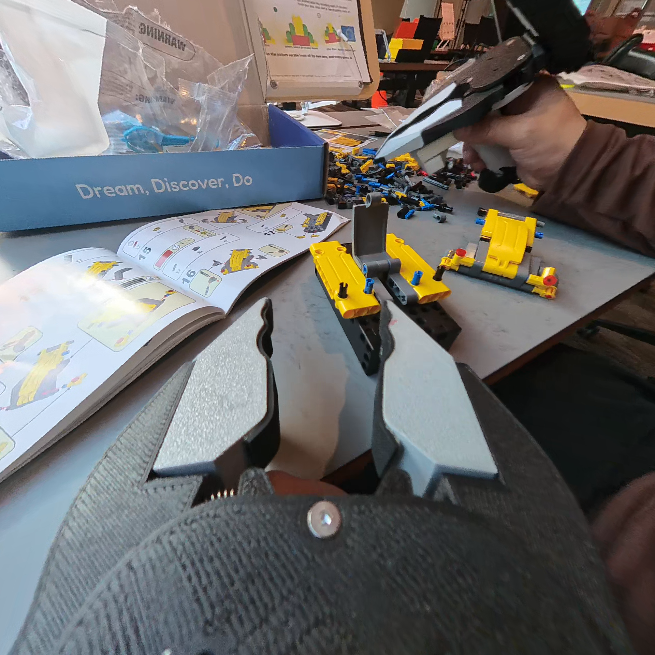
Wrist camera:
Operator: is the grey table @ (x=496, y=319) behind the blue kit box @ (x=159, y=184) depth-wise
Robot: No.
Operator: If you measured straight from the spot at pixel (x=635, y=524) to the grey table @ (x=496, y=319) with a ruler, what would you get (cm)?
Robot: Best guess: 14.5 centimeters.
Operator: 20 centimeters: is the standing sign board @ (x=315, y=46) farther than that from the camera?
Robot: Yes.
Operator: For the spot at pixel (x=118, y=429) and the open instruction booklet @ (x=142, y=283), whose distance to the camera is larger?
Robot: The open instruction booklet @ (x=142, y=283) is the farther one.
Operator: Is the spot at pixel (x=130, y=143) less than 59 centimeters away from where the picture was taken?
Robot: Yes.
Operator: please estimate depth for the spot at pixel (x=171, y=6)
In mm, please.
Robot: Estimated at 374 millimeters.
